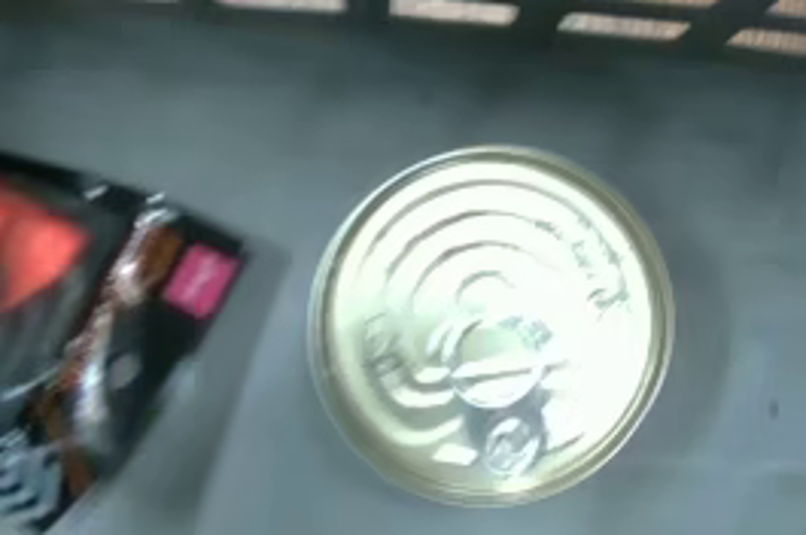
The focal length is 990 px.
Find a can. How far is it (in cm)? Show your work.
Location: (494, 290)
Endpoints: (362, 453), (618, 197)
Size in the image = sqrt((618 - 362)**2 + (453 - 197)**2) = 362 px
Real size ~ 7.7 cm
Distance from the camera = focal length * real size / size in the image = 990 * 7.7 / 362 = 21.1 cm
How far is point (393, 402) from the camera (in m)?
0.212
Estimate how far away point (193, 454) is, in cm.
24.5
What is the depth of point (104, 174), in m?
0.236
